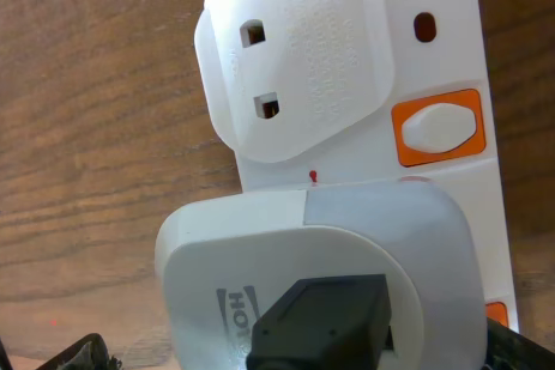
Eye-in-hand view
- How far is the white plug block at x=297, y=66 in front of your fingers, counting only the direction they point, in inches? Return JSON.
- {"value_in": 1.2}
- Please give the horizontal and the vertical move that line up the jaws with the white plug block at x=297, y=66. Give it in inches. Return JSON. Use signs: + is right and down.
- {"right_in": 0.3, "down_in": -2.5}
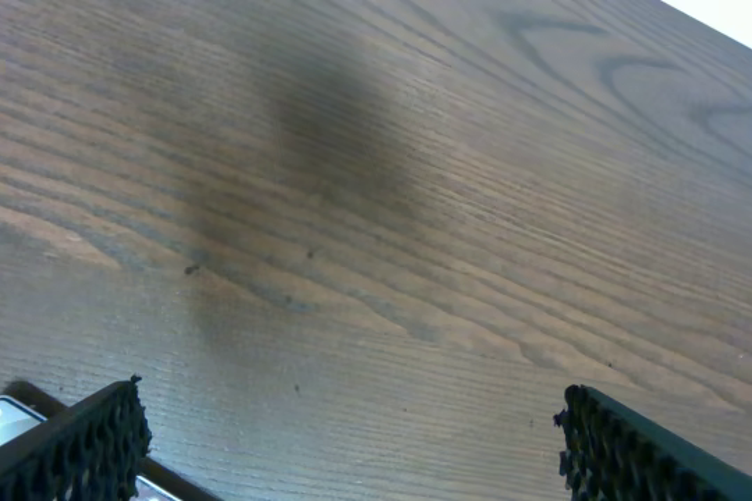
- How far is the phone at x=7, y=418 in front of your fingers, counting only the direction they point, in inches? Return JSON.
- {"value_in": 2.8}
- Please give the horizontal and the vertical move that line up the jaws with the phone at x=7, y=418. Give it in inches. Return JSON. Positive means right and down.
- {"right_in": -6.1, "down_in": 3.1}
